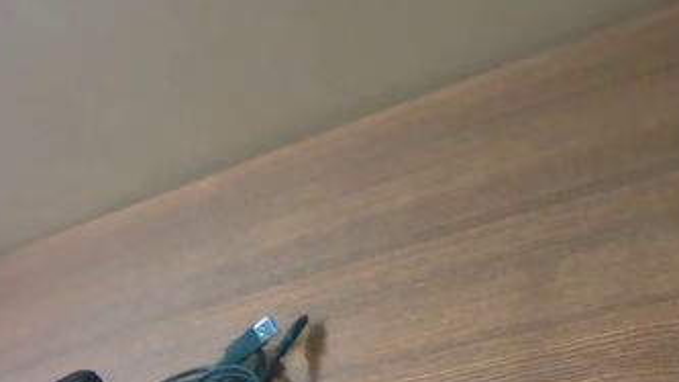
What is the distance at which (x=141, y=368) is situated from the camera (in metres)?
0.50

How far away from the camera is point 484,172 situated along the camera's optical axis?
0.48 meters

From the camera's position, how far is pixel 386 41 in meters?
0.63

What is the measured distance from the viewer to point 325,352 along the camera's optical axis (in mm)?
411

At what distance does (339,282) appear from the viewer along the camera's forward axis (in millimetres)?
461

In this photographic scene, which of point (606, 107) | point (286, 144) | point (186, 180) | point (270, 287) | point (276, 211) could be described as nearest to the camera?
point (606, 107)

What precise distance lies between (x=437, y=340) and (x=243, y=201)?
0.33m

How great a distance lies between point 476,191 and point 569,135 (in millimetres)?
79

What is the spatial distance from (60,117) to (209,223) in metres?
0.24

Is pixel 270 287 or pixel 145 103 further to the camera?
pixel 145 103

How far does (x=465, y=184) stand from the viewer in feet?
1.57

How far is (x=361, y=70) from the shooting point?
657 mm

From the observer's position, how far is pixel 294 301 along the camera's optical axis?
47.0 cm

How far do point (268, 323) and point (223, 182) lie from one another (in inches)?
11.44

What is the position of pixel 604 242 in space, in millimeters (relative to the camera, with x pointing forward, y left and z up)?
(357, -149, -29)

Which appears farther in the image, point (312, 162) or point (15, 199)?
point (15, 199)

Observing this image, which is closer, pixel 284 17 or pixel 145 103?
pixel 284 17

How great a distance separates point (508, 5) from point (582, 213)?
0.899ft

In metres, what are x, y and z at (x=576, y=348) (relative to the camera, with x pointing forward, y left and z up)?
(0.313, -0.116, -0.077)

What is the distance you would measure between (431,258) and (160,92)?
1.327 feet

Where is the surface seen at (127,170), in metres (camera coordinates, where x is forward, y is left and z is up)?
(0.784, 0.234, 0.024)

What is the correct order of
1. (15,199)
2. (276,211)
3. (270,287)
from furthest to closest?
(15,199)
(276,211)
(270,287)

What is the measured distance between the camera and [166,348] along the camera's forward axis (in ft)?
1.67
